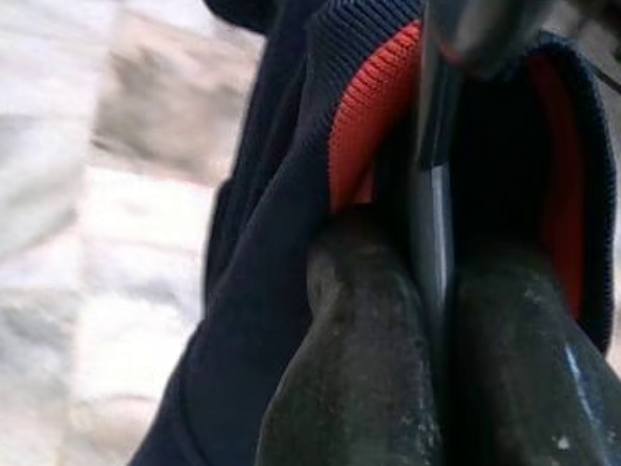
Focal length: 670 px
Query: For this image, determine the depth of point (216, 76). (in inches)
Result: Approximately 45.5in.
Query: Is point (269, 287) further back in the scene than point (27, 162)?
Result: No
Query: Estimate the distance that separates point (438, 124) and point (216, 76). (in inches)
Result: About 44.2in apart.
